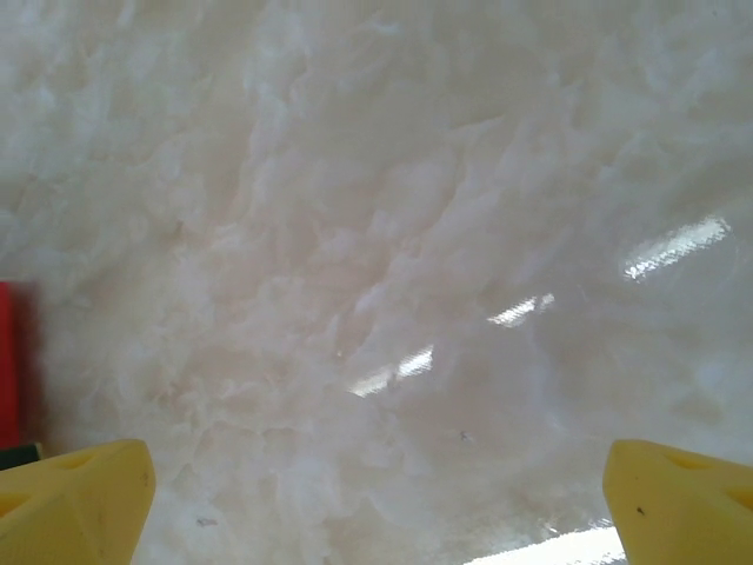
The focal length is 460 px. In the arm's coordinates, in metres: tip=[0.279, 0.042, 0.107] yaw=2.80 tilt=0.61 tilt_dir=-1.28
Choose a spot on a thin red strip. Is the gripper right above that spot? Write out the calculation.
Thin red strip: at (6, 353)
Spot straight below the gripper: (473, 381)
Offset right in the image ≈ -0.291 m
Offset up in the image ≈ 0.001 m
Image right, in the arm's axes = (cos(yaw), sin(yaw)) = (cos(2.80), sin(2.80)) = (-0.942, 0.335)
Image up, in the arm's axes = (-sin(yaw), cos(yaw)) = (-0.335, -0.942)
Move = offset right * image right + offset up * image up = -0.291 * (-0.942, 0.335) + 0.001 * (-0.335, -0.942) = (0.274, -0.098) m
Target = tip + move = (0.279, 0.042) + (0.274, -0.098) = (0.553, -0.056) m
Distance to move = sqrt(0.274^2 + (-0.098)^2) = 0.291 m
Lined up (within 0.02 m)? 0.291 >= 0.02, so no
